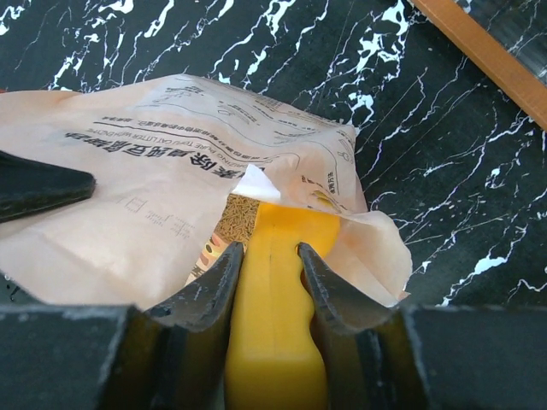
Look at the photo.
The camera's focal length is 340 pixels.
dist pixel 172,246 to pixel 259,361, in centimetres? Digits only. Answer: 6.4
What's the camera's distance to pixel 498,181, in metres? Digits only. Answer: 0.300
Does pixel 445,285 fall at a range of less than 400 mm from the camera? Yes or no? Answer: yes
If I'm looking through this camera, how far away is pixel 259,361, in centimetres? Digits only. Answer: 7.3
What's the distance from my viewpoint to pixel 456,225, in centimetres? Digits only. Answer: 31.2
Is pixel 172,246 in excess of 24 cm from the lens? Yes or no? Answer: no
